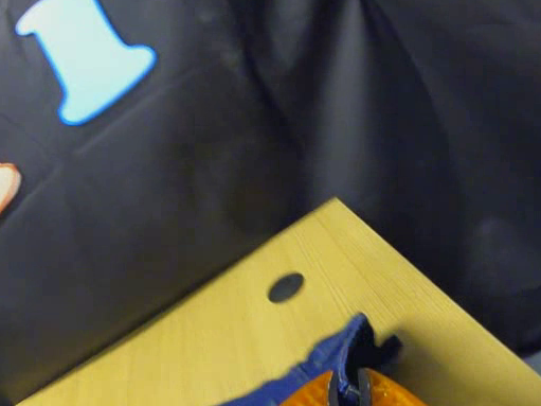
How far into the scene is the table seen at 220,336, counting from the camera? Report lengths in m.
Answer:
roughly 0.385 metres
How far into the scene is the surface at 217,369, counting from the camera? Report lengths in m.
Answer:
roughly 0.336 metres
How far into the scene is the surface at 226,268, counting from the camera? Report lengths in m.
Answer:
roughly 0.535 metres
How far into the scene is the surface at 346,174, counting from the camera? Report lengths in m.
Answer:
roughly 0.546 metres
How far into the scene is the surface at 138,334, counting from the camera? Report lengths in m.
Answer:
roughly 0.511 metres
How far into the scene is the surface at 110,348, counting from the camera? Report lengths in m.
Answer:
roughly 0.528 metres
